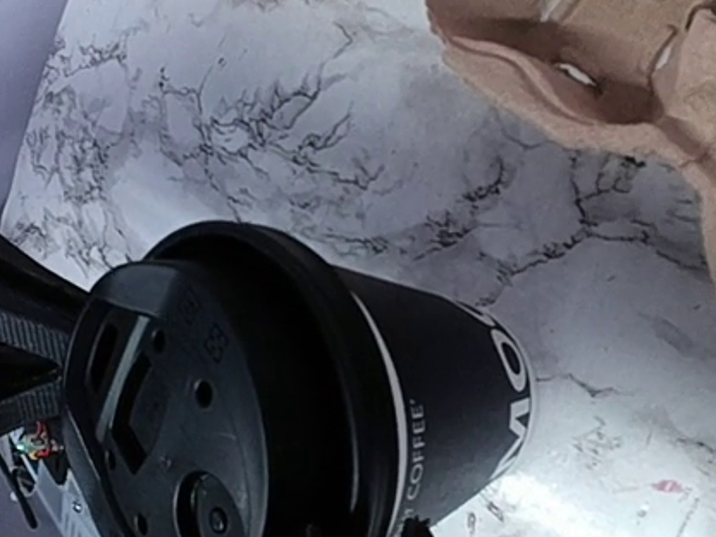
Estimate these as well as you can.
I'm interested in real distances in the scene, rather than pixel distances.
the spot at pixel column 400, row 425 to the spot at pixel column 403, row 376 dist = 10 mm
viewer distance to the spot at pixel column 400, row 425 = 100 mm
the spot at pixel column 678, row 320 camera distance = 158 mm
